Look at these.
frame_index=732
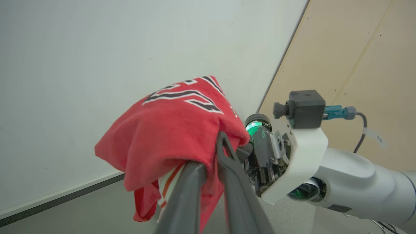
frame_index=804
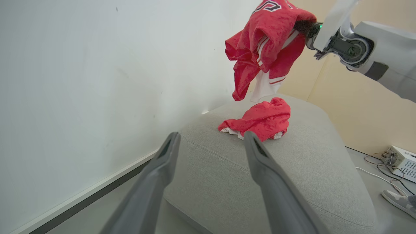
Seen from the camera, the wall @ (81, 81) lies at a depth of 38.0 centimeters.
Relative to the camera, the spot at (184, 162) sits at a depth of 42.4 centimeters.
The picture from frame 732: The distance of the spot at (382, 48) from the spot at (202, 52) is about 138.9 centimeters.
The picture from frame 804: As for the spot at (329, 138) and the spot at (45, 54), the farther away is the spot at (329, 138).
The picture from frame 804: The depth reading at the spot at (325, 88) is 137.0 centimeters.
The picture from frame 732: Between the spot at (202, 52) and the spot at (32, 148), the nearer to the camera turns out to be the spot at (32, 148).
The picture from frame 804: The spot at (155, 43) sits 52.5 centimeters from the camera.
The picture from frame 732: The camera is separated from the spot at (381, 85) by 115.3 centimeters.
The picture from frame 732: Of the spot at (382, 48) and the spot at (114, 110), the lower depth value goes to the spot at (114, 110).
